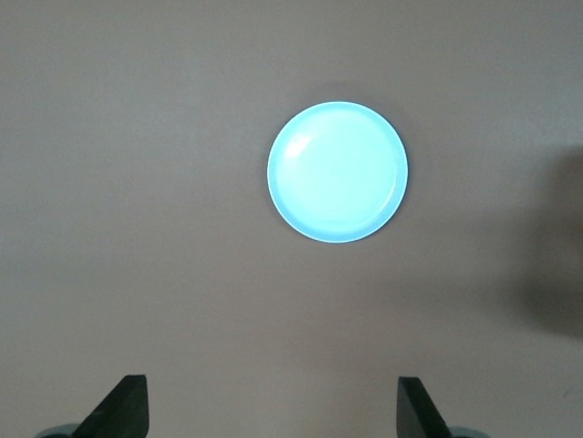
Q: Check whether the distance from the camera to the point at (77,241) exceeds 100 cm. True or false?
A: false
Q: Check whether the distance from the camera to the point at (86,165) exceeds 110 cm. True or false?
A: false
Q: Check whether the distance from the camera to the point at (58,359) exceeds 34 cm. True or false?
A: true
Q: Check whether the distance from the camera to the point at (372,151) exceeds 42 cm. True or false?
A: true
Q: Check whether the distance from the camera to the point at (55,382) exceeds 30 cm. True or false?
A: true
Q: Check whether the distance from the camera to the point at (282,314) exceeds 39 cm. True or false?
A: true
